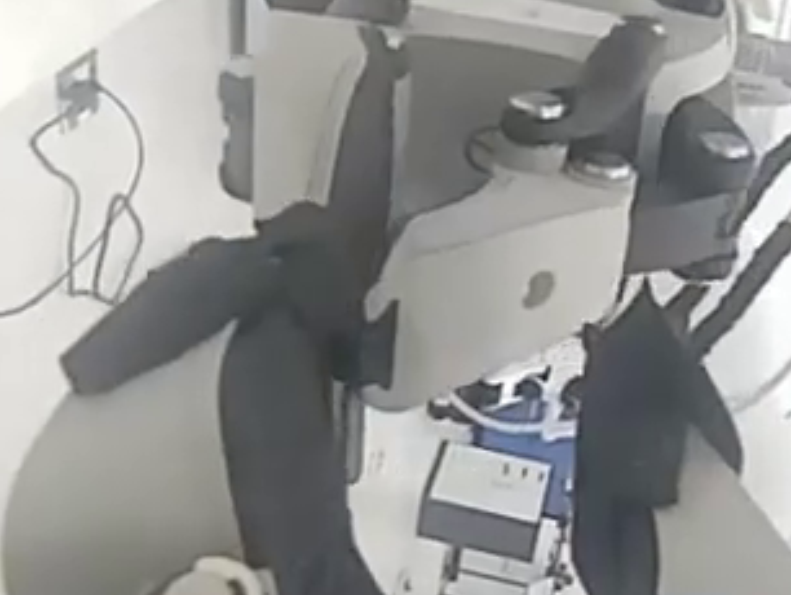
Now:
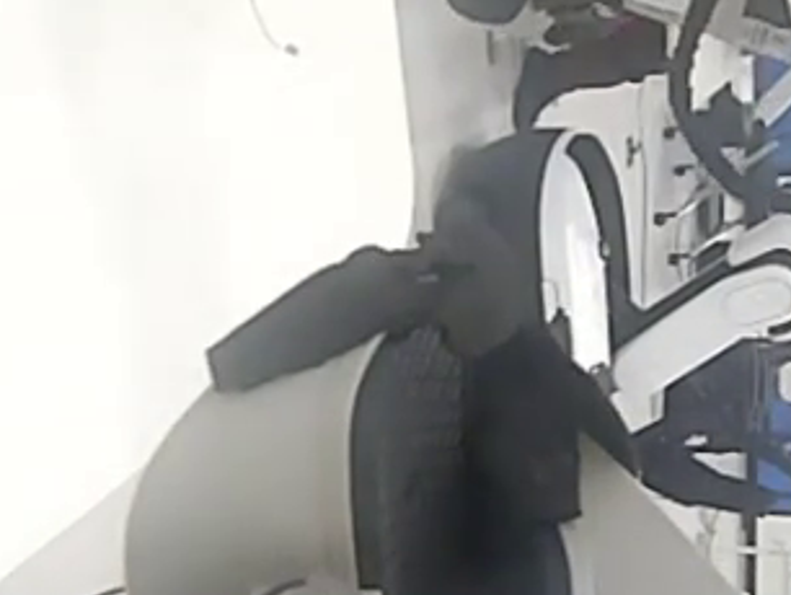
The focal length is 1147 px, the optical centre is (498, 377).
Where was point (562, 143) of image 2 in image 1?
out of view
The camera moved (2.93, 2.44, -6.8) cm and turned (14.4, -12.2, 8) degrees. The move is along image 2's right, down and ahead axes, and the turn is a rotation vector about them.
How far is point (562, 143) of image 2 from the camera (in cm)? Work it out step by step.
In image 1: out of view, so can't triangulate
Depth ≈ 248.1 cm
